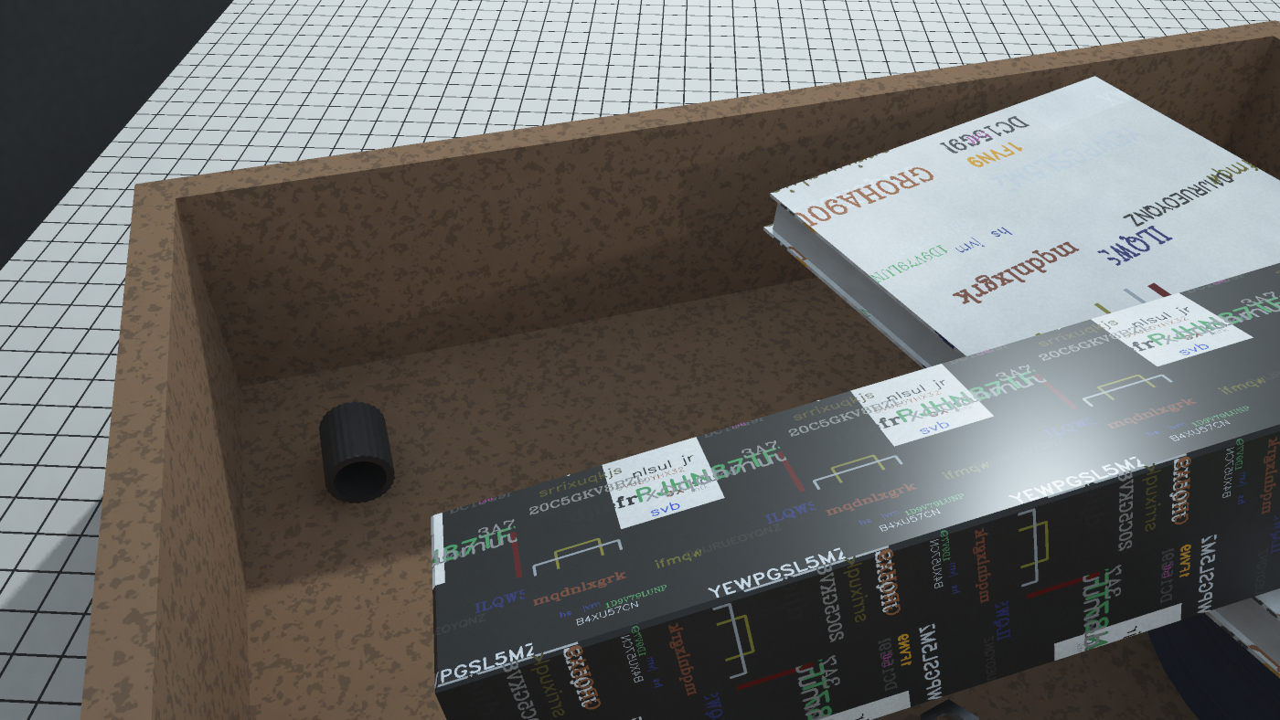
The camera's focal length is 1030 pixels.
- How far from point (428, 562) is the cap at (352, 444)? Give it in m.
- 0.040 m.
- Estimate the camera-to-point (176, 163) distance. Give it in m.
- 0.446 m.
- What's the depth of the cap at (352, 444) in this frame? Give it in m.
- 0.289 m.
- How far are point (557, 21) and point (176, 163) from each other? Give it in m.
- 0.217 m.
